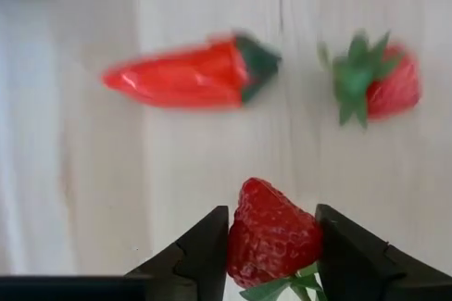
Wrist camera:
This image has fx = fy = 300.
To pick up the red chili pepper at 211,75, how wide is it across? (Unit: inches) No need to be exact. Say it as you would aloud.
One inch.
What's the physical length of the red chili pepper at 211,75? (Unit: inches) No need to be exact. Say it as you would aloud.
Three inches.
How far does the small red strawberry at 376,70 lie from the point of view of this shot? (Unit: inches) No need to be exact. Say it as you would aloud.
Five inches.
